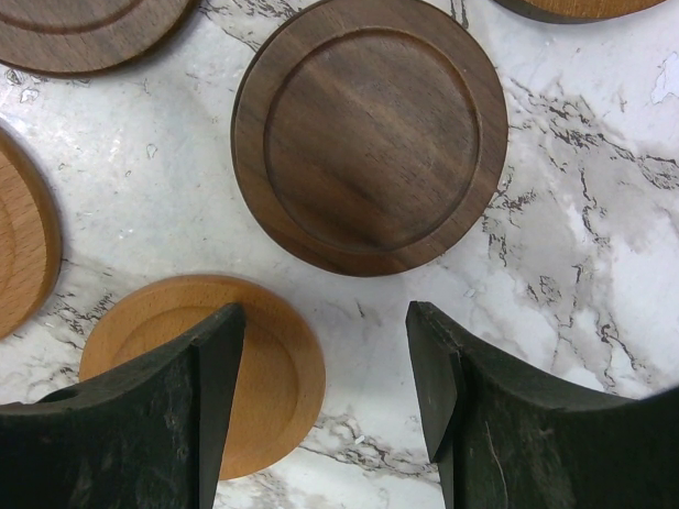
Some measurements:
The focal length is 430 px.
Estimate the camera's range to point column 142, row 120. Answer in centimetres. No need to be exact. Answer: 14 cm.
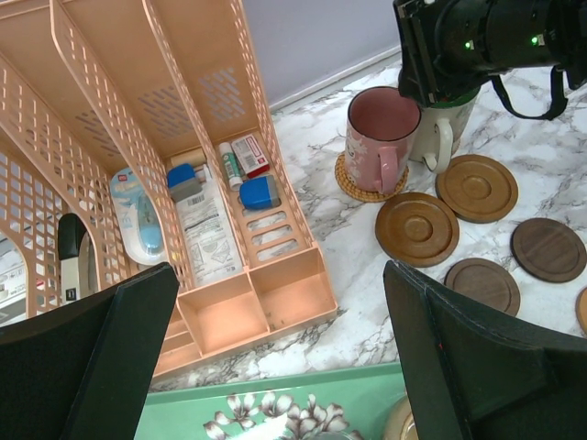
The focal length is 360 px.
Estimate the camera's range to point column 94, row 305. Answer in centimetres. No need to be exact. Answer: 9 cm.
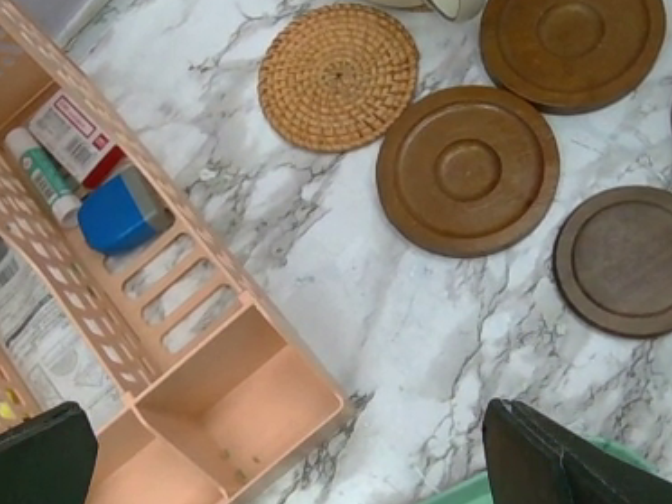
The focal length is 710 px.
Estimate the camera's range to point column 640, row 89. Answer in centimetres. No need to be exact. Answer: 44 cm.
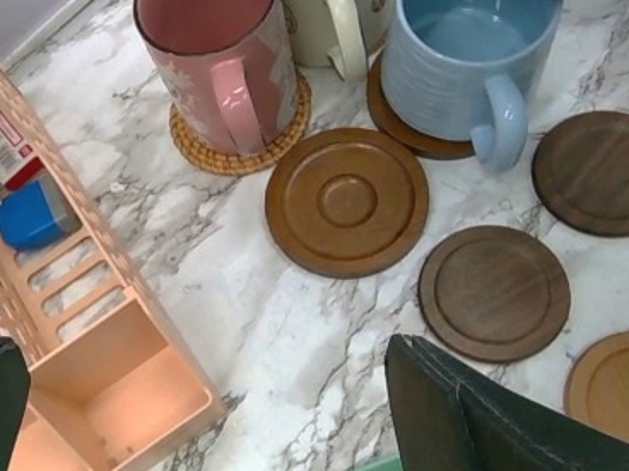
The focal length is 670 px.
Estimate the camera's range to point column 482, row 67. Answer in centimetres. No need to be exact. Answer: 39 cm.
